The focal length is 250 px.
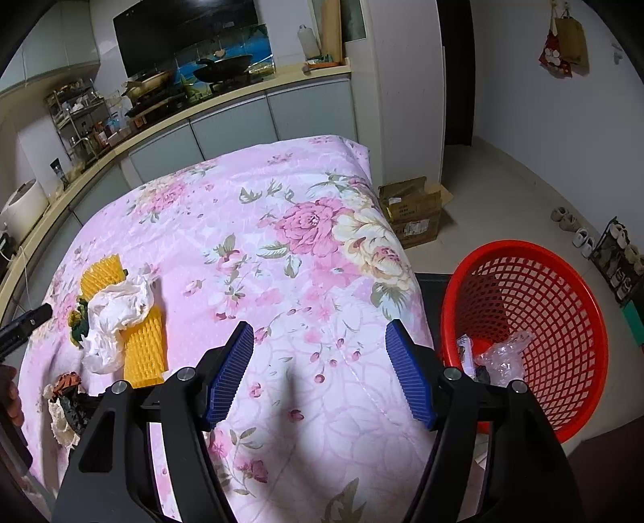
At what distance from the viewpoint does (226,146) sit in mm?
983

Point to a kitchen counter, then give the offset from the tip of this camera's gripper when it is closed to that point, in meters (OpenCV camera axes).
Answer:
(199,107), offset (-0.520, -0.714, 0.690)

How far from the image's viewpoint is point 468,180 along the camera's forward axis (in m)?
1.40

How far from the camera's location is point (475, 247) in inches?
40.46

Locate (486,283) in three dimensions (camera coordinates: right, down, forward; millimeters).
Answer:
(187, 21, 231)

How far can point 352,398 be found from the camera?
5.05 inches

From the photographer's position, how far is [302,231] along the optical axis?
233 mm

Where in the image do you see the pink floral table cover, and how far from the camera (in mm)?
(281,250), 223 mm

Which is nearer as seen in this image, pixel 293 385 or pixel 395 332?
pixel 395 332

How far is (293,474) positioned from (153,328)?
0.525ft

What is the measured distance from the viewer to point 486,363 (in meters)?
0.25

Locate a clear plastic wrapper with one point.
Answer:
(502, 355)

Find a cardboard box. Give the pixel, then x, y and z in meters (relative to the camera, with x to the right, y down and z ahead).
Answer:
(414, 209), at (0.392, -0.225, 0.952)

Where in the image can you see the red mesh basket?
(564,305)

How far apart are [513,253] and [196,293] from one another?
322 mm

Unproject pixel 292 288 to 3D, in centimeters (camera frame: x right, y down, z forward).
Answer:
(-2.1, 1.9, 19.2)

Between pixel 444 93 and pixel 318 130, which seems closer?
pixel 444 93

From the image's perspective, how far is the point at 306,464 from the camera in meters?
0.10

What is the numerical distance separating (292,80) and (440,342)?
3.586 ft

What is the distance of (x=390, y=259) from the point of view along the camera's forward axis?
19.9cm

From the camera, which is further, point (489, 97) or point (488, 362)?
point (489, 97)

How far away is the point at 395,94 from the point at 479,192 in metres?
0.95
